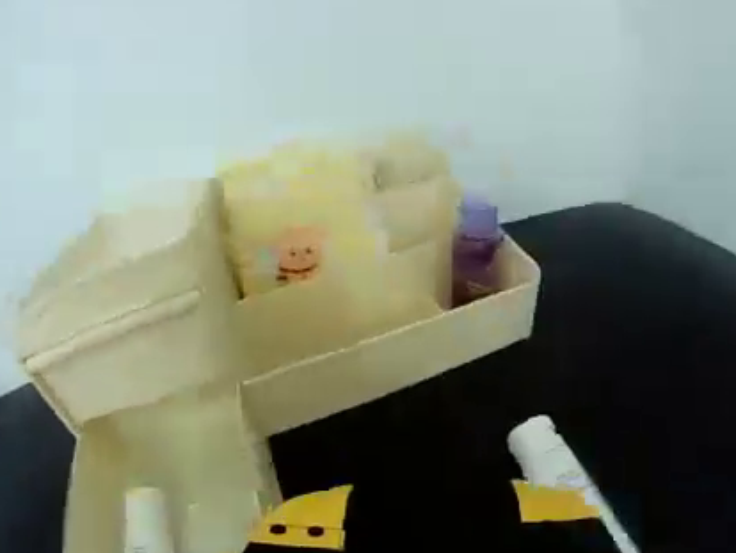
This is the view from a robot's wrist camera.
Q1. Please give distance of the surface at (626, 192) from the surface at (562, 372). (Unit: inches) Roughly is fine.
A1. About 18 inches

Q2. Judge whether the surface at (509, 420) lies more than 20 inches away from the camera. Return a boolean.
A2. False

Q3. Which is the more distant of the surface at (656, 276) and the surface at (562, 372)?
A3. The surface at (656, 276)

